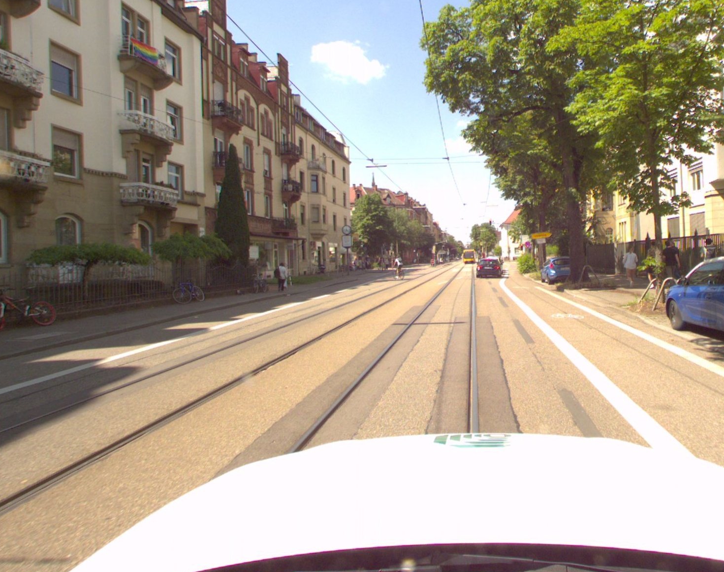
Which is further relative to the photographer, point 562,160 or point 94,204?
point 94,204

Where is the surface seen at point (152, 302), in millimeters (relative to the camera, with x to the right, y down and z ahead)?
(-6870, 497, 18516)

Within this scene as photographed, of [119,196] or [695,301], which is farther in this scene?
[119,196]

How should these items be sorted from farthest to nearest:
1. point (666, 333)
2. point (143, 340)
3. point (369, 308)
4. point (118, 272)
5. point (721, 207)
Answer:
point (721, 207), point (118, 272), point (369, 308), point (143, 340), point (666, 333)

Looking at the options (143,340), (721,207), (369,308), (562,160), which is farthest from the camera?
(721,207)

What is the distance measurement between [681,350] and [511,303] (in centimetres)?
786

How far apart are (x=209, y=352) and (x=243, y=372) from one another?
2165 mm

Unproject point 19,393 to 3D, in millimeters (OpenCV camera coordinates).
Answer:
(-4131, 1294, 7214)

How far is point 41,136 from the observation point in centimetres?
2219

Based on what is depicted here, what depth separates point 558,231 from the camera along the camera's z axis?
4700 cm

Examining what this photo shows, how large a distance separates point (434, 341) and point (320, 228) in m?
45.1

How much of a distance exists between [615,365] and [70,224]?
80.8 ft

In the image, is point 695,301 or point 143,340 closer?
point 695,301

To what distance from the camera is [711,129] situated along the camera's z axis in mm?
9362

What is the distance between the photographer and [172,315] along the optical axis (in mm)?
15779

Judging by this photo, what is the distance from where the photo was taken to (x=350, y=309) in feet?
50.1

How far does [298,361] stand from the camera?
7.67 meters

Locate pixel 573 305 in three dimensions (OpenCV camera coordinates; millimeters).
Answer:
(6545, 633, 13786)

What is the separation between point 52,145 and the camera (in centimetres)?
2275

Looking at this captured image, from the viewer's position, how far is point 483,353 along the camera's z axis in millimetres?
7294

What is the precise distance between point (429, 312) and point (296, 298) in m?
10.8

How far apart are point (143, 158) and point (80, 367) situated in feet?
70.8

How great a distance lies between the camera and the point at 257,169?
4055cm
